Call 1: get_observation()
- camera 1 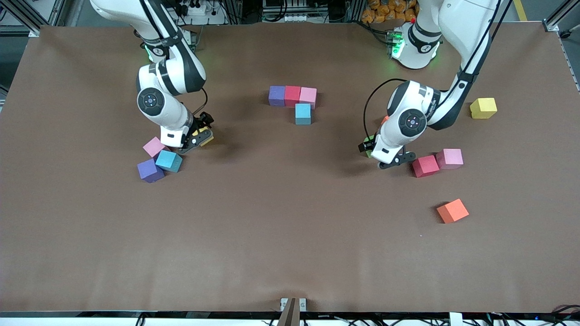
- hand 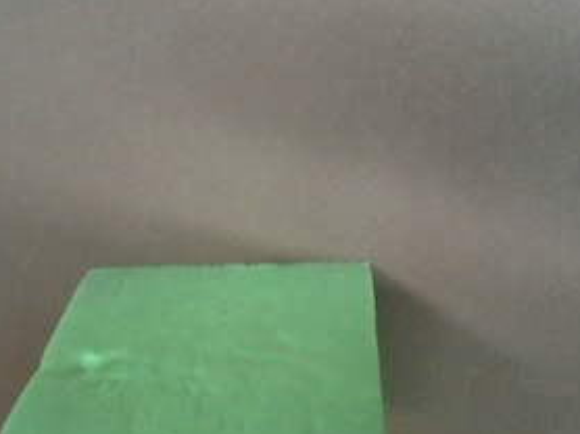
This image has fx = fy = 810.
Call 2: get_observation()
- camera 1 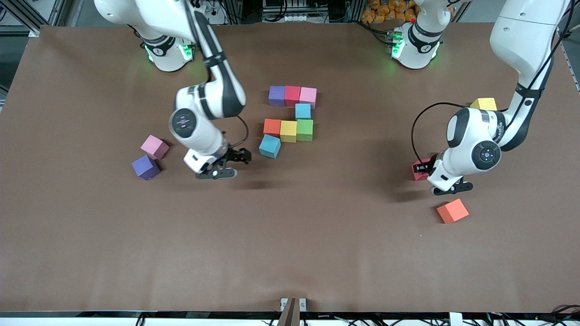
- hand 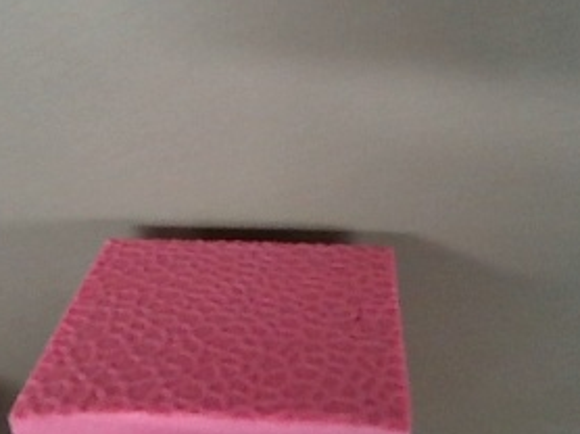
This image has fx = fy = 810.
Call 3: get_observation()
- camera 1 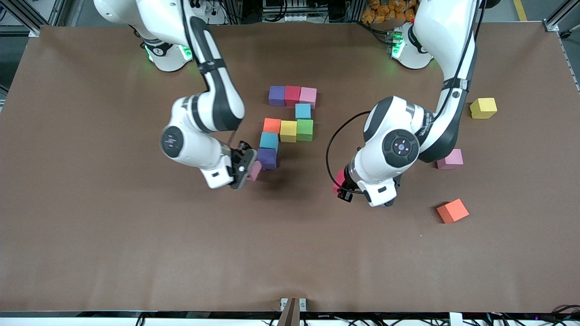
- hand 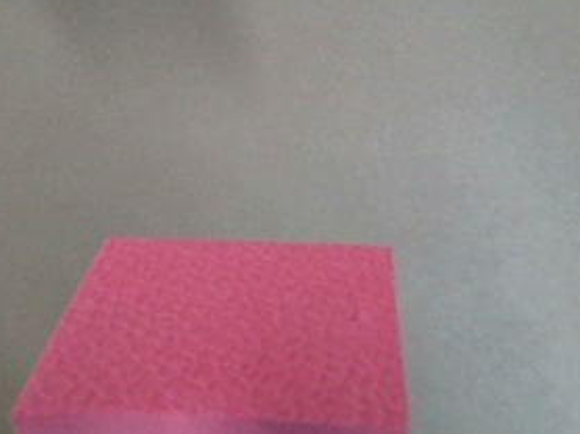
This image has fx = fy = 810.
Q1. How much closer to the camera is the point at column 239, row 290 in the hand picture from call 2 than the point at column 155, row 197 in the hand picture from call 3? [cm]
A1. 20.3 cm

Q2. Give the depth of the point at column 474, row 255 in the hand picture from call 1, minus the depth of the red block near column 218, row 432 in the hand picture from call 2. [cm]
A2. 4.4 cm

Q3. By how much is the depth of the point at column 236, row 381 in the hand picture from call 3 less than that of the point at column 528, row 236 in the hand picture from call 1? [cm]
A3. 4.1 cm

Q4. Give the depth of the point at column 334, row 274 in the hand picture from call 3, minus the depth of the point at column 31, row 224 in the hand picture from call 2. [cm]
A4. -2.9 cm

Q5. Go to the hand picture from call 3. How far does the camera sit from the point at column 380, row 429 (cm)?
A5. 11.5 cm

